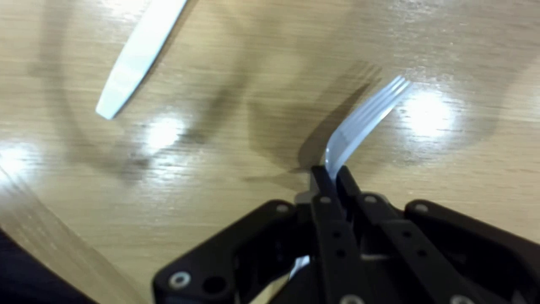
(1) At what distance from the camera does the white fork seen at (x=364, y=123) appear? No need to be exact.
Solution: 16 centimeters
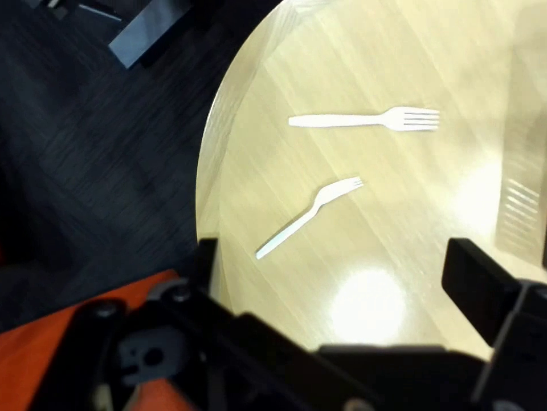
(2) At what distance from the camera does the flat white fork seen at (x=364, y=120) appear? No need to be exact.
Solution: 47 centimeters
